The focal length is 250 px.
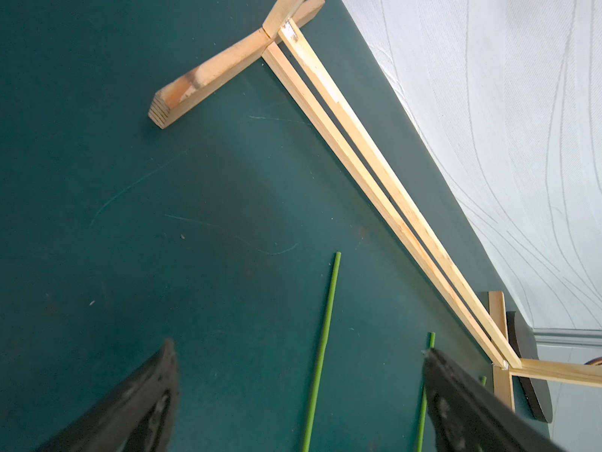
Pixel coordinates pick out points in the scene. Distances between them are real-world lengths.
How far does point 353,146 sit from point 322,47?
127 mm

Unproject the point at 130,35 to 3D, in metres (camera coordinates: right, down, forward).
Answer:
(-0.113, -0.118, 0.165)

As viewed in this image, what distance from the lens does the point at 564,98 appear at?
14.66 inches

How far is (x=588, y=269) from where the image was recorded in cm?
53.6

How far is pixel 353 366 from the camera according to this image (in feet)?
0.751

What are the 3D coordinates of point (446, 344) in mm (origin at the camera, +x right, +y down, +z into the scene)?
(199, 151, 347)

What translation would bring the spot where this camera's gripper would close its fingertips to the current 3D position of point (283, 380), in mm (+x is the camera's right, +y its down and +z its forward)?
(-13, 55, 87)

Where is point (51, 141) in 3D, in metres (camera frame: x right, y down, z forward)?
(-0.128, -0.041, 0.129)

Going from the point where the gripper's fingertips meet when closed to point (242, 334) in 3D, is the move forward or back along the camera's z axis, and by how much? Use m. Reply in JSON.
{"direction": "forward", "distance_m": 0.076}

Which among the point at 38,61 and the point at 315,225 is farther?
the point at 315,225

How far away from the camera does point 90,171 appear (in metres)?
0.137

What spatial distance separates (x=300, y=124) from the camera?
0.836 ft

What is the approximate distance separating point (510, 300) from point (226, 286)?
716 mm

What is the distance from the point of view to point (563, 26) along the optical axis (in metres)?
0.320

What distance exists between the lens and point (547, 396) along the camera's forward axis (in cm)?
54.6

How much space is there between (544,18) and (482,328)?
1.363ft

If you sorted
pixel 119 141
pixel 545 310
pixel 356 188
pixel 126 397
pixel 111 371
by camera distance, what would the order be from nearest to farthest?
pixel 126 397 < pixel 111 371 < pixel 119 141 < pixel 356 188 < pixel 545 310

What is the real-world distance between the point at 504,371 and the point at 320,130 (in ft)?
1.582

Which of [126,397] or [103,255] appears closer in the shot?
[126,397]

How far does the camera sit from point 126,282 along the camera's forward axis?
5.41 inches

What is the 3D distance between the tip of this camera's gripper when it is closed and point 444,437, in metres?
0.051

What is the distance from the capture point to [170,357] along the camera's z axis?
0.301ft

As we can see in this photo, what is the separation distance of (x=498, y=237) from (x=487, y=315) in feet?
0.961

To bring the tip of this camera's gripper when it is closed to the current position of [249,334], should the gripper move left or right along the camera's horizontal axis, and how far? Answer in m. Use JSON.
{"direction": "left", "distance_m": 0.036}

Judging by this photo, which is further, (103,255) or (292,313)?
(292,313)

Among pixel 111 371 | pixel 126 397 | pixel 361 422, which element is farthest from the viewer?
pixel 361 422

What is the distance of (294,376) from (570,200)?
593 millimetres
